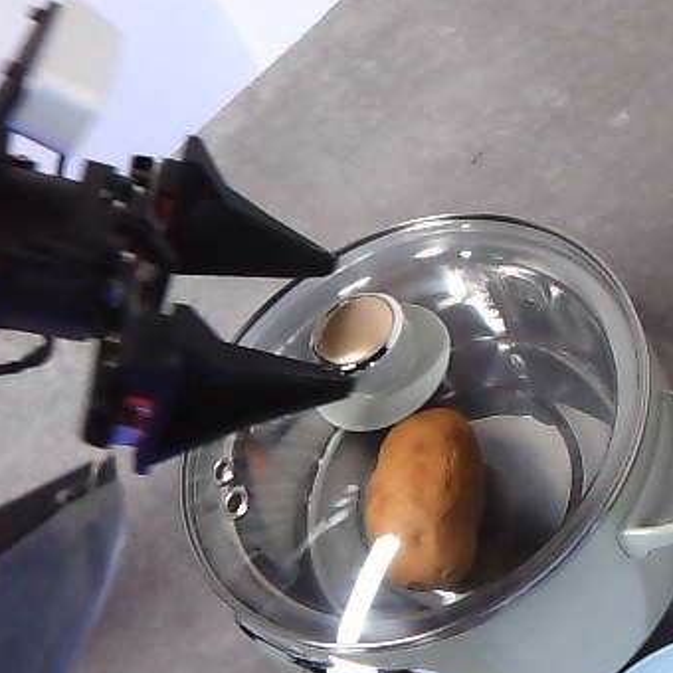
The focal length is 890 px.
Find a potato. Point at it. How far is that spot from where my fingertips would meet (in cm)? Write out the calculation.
Where the fingertips would meet: at (438, 479), depth: about 13.4 cm
Potato: at (424, 499), depth: about 43.4 cm
Forward = object depth - fingertip depth = 43.4 - 13.4 = 30.0 cm
Right of the fingertips: about -0.7 cm
Down from the fingertips: about 6.8 cm
Straight-line distance = sqrt(forward^2 + right^2 + down^2) = sqrt(30.0^2 + (-0.7)^2 + 6.8^2) = 30.8 cm
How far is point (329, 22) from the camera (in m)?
0.972
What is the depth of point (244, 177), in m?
0.844
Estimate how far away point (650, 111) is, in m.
0.696
